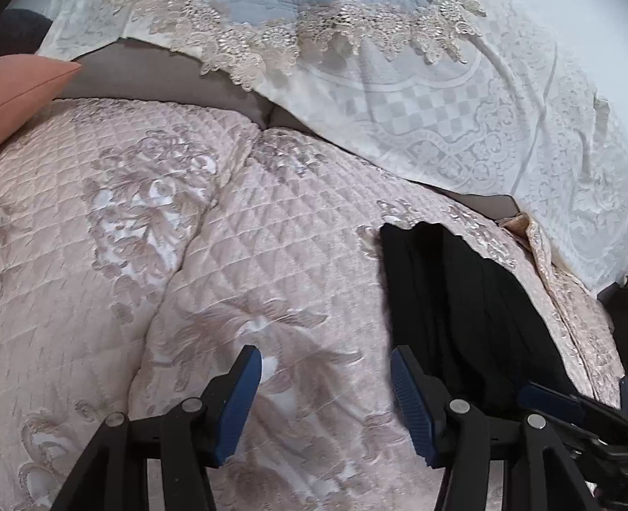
**Question:** From the camera, how far is the spot at x=339, y=477? Use inches. Roughly is fine.
**Answer:** 4 inches

**Question:** From the viewpoint of this shot, is the spot at x=424, y=52 under 7 inches away?
**Answer:** no

**Question:** If I'm looking through this camera, how far away is the spot at x=225, y=73? Use inches. Roughly is fine.
**Answer:** 14 inches

